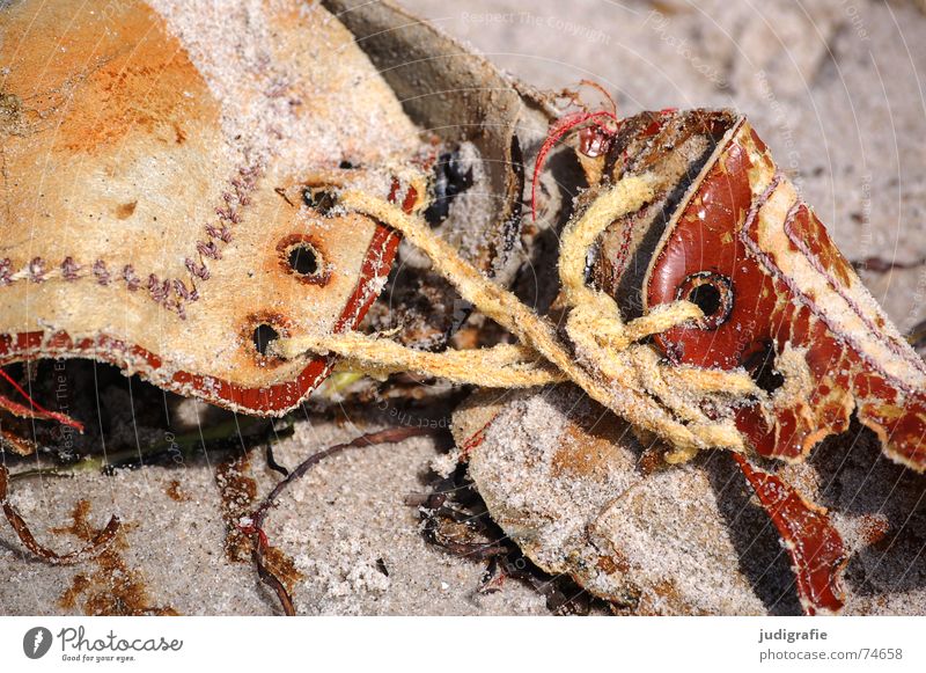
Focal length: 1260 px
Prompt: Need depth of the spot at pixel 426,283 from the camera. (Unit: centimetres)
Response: 24 centimetres

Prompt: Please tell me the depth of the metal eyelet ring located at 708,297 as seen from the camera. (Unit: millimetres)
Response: 218 millimetres

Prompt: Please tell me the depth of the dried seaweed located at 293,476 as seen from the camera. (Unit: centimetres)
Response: 23 centimetres

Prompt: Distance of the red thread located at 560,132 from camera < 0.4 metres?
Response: yes

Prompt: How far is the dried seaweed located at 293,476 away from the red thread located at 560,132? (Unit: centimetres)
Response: 8 centimetres

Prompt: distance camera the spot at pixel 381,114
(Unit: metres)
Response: 0.25 metres

